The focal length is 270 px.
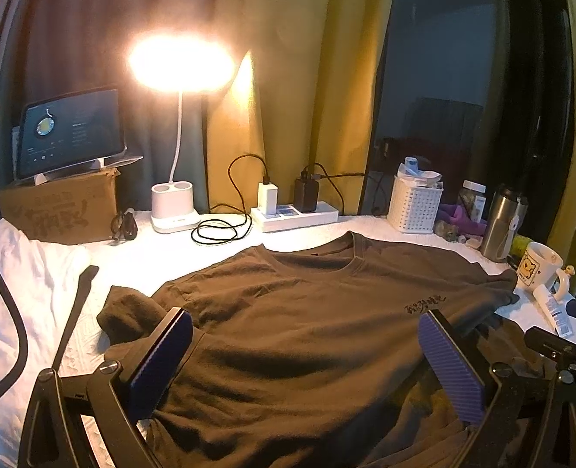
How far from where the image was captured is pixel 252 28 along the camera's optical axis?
0.356m

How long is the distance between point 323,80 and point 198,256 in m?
0.418

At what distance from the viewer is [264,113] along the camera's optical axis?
47.8 centimetres

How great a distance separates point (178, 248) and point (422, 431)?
44.4 cm

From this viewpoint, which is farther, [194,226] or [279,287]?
[194,226]

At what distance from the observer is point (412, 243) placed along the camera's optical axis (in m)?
0.486

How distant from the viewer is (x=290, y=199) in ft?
1.968

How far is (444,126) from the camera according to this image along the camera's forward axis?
0.661 metres

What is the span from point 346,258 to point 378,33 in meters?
0.425

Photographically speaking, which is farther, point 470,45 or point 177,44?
point 470,45

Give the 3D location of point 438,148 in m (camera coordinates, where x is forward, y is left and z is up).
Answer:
(0.678, -0.451, 0.261)

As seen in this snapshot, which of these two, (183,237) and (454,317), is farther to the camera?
(183,237)

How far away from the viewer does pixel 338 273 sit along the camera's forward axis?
15.82 inches

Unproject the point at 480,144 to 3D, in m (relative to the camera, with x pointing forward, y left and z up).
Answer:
(0.776, -0.727, 0.346)

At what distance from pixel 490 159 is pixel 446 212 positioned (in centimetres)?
56.7

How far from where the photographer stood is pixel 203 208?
58.0 centimetres

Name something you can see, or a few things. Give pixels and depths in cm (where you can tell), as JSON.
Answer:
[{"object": "desk lamp", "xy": [180, 64], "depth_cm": 34.8}, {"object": "black strap", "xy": [77, 308]}, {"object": "tablet", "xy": [72, 131]}]

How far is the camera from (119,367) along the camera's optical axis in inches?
2.53
